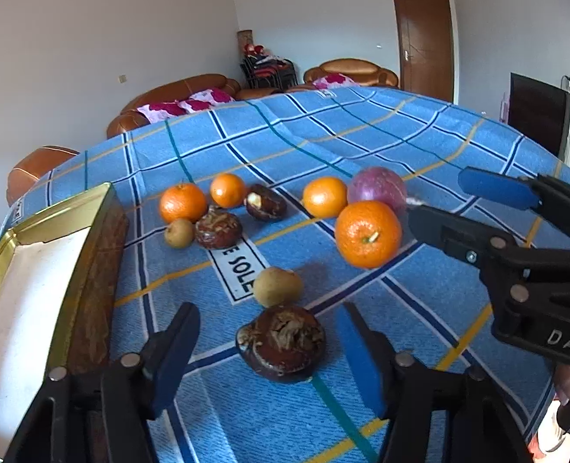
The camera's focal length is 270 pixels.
> Range to the surface at (171, 257)? No need to be exact.
0.2 meters.
> Using depth, how far is the surface at (75, 244) from the surface at (91, 138)?
a. 1.4 meters
b. 2.6 meters
b. 2.6 meters
> What is the depth value of the surface at (223, 102)?
a. 2.7 meters
b. 4.2 meters
a. 2.7 meters
> What is the depth value of the surface at (424, 126)?
a. 0.4 meters
b. 0.7 meters
a. 0.4 meters
